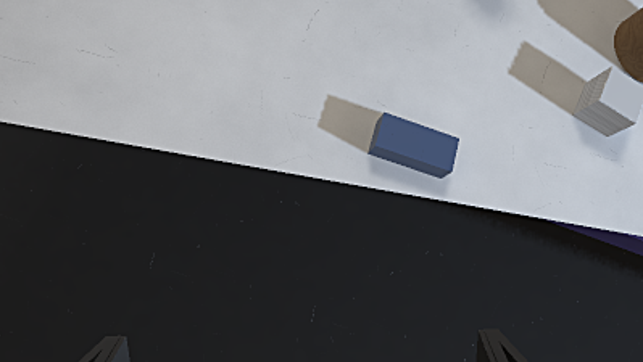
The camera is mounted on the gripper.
[request] am i right that pixel (298,216) is further from camera than the cube at (611,102)
[reply] Yes
[request] Distance from camera to the block at (413,145): does it exceed 800 mm?
[reply] No
[request] Does pixel (7,261) lie farther from the camera than pixel (501,229)?
[reply] No
[request] I need to know: is pixel (329,29) nearer the camera than pixel (316,222) is?
[reply] Yes
[request] Give the depth of pixel (152,337) relative to the camera. (in mm)
[reply] About 864 mm
